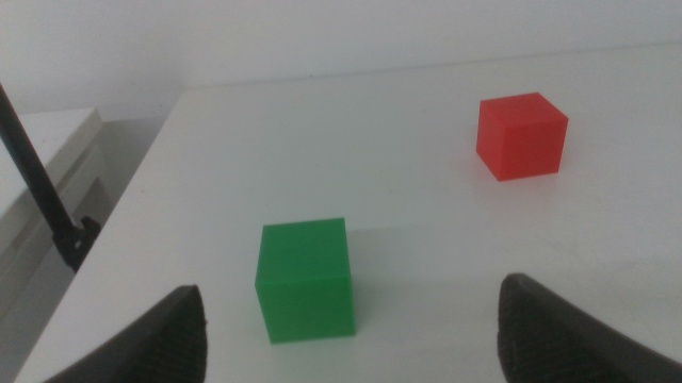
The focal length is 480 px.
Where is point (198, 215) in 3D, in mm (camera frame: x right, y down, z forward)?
(-123, 18, 401)

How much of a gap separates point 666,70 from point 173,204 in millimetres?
536

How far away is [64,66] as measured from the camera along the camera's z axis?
61.6 cm

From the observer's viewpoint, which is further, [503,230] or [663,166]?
[663,166]

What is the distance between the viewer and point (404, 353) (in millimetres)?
272

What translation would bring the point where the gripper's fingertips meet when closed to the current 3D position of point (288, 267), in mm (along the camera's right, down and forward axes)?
(-35, 12, 143)

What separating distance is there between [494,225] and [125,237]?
288 millimetres

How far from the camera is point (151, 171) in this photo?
1.538 feet

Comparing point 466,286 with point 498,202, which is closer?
point 466,286

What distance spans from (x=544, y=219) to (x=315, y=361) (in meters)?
0.196

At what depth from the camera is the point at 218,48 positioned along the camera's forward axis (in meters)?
0.603

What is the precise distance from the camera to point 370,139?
47.9 centimetres

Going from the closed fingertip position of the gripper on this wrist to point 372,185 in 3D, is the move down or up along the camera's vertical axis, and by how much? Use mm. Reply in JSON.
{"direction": "up", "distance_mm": 36}

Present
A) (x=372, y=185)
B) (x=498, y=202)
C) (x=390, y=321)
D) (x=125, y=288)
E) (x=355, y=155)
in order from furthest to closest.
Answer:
(x=355, y=155) > (x=372, y=185) > (x=498, y=202) > (x=125, y=288) > (x=390, y=321)

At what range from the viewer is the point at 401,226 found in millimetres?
364

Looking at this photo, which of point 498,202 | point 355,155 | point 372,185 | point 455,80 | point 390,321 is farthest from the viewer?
point 455,80

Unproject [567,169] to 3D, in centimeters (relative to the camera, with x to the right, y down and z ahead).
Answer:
(18.3, -2.0, 40.1)

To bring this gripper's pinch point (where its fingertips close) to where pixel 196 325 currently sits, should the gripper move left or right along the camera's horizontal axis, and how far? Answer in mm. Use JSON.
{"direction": "left", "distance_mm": 38}

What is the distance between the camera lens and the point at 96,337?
302 mm

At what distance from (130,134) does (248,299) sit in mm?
450

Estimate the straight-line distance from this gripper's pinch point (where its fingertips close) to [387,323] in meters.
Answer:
0.179

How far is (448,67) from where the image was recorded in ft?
2.014

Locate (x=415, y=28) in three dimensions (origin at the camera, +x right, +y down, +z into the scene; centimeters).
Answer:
(8.4, -20.4, 59.2)

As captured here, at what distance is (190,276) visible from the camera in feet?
1.122

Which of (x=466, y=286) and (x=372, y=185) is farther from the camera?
(x=372, y=185)

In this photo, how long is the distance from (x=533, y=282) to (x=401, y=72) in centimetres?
54.0

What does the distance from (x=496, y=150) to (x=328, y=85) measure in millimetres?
279
